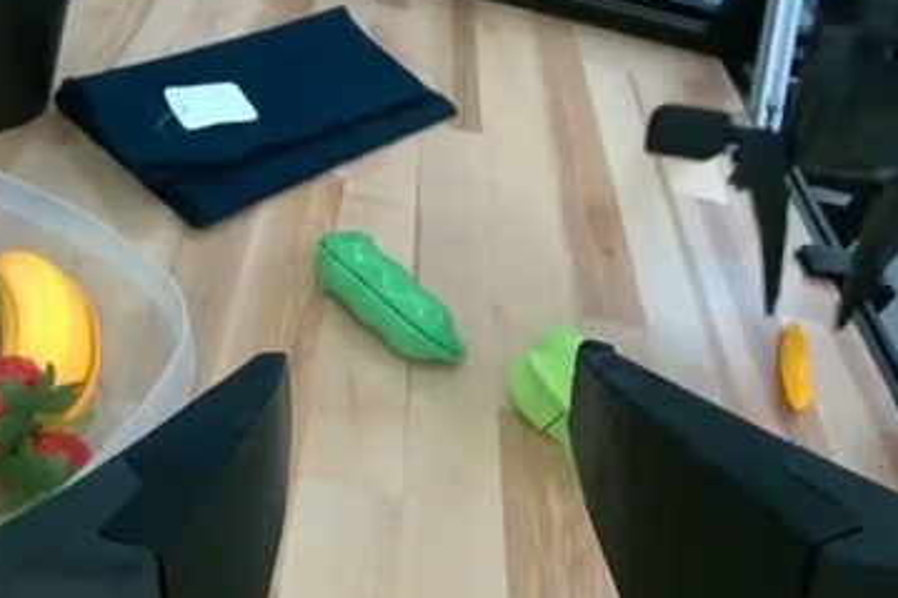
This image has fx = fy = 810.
If a sensor reports each object's distance from the lens in meters, which reading would be lower, the small red strawberry at (6, 394) or the green pea pod at (361, 276)?
Answer: the small red strawberry
After turning the picture upside down, would the green pea pod at (361, 276) end up nearer the top edge than the small red strawberry at (6, 394)?
Answer: no
If a robot mixed up left and right and fetched what it thought was the right one of the yellow banana at (46, 311) and the green pea pod at (361, 276) in this image, which would it bring, the yellow banana at (46, 311) or the green pea pod at (361, 276)?
Answer: the yellow banana
Which side of the yellow banana at (46, 311) is the midpoint between the yellow banana at (46, 311) and the green pea pod at (361, 276), right or left?
Answer: right
With fake shallow focus locked on the nearest part of the scene, which of the green pea pod at (361, 276) or the small red strawberry at (6, 394) would look softer?
Answer: the green pea pod
